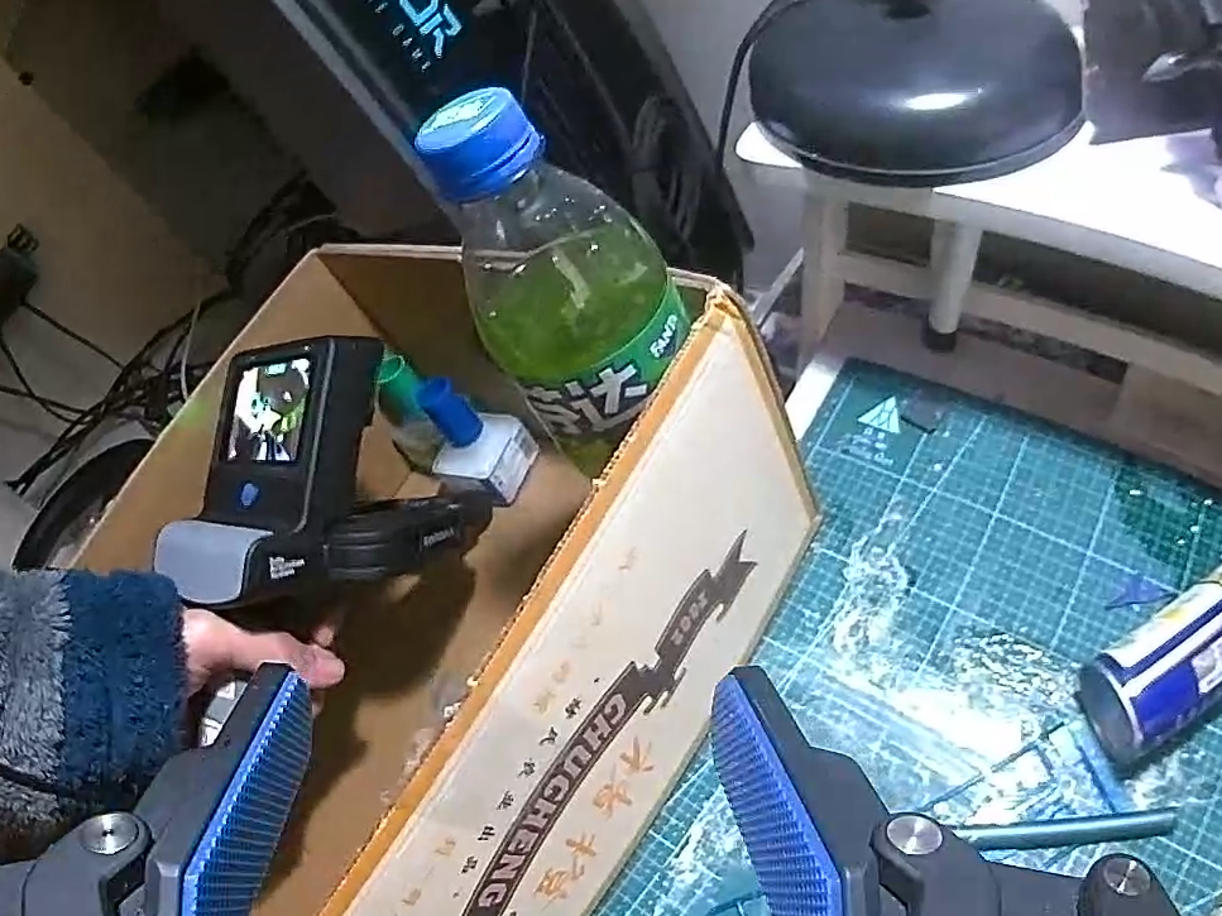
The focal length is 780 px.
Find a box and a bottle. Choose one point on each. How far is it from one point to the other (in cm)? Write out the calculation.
Box: pixel (446, 858), depth ≈ 21.6 cm
Bottle: pixel (579, 310), depth ≈ 21.7 cm
Offset in the image plane ≈ 16.7 cm
Depth offset = 21.7 - 21.6 = 0.1 cm
Distance = √(offset in the image plane² + depth offset²) = √(16.7² + 0.1²) = 16.7 cm
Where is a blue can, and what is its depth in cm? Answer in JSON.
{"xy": [1148, 686], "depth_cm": 19.9}
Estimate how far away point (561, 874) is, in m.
0.269
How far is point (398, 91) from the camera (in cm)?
30.8
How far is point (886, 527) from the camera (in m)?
0.333
